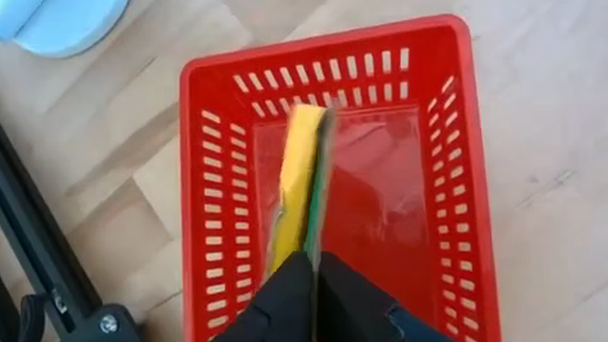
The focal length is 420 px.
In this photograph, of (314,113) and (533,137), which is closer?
(314,113)

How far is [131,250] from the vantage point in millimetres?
230

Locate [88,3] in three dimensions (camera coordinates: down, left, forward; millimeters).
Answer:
(-103, 133, 251)

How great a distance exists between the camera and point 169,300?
0.221 m

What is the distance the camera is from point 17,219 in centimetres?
23.2

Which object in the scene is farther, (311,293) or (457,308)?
(457,308)

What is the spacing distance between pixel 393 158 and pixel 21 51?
25.3 cm

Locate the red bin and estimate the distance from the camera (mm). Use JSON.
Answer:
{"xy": [228, 283], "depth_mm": 185}

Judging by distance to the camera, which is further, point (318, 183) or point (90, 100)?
point (90, 100)

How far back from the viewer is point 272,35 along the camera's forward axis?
0.232m

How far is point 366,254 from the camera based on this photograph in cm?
20.3

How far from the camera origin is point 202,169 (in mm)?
176

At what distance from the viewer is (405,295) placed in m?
0.197

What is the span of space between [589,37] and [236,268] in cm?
19.2

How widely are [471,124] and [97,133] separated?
0.208 meters

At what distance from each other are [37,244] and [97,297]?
0.152 ft

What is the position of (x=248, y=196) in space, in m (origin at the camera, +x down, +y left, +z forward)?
(0.013, 0.029, 0.212)

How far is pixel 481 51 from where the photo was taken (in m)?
0.209
